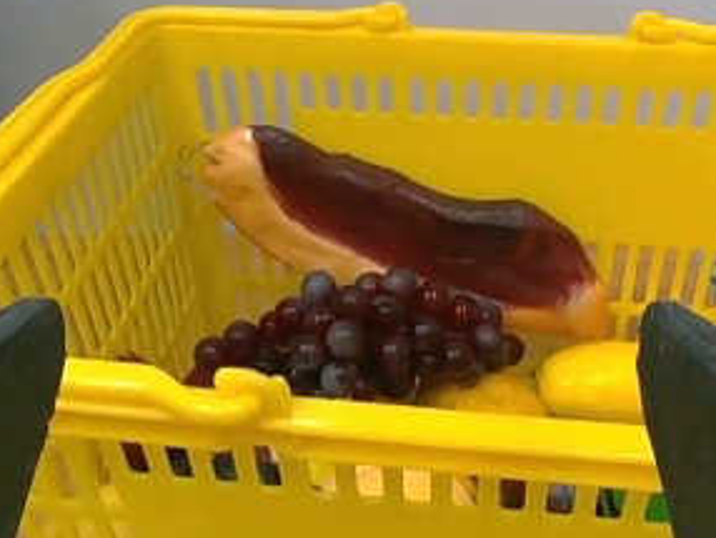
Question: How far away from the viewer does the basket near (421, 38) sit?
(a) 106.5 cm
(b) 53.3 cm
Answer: (b) 53.3 cm

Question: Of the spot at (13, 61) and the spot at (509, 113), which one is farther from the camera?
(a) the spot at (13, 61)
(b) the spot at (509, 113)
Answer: (a) the spot at (13, 61)

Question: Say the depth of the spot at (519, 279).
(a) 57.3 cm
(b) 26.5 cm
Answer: (a) 57.3 cm

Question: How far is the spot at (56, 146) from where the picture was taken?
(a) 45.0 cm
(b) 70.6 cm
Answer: (a) 45.0 cm

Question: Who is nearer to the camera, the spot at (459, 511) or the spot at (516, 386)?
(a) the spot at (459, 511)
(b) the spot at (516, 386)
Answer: (a) the spot at (459, 511)

